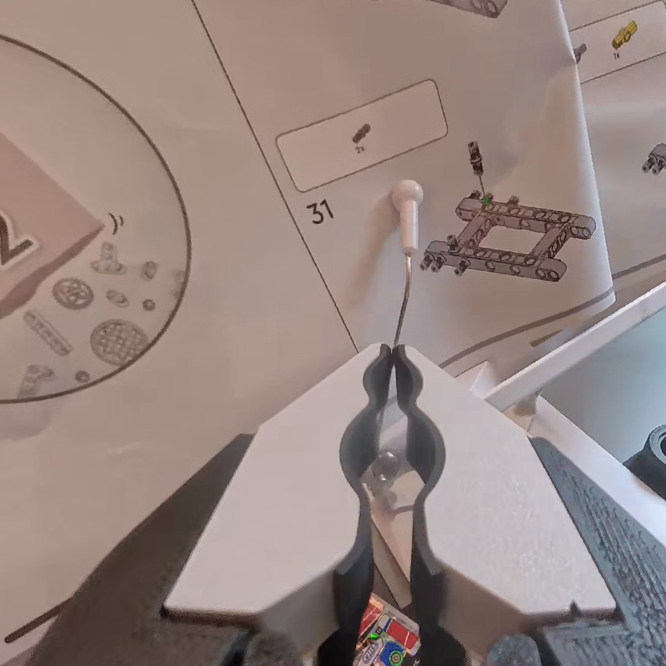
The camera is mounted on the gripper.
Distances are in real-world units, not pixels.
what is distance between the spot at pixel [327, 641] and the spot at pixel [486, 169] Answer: ~0.262 metres.
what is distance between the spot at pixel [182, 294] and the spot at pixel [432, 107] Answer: ~0.097 metres.
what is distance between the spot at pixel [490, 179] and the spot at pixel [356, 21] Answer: ~0.061 metres.
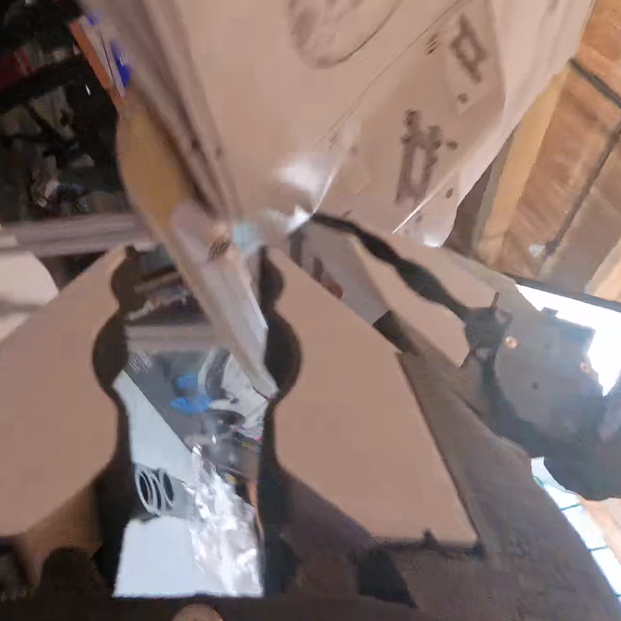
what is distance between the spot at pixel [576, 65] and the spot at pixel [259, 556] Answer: ~3.815 metres.
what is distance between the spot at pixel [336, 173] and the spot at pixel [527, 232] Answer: ~5.347 metres.
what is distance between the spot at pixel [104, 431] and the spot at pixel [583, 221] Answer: ~4.871 metres.
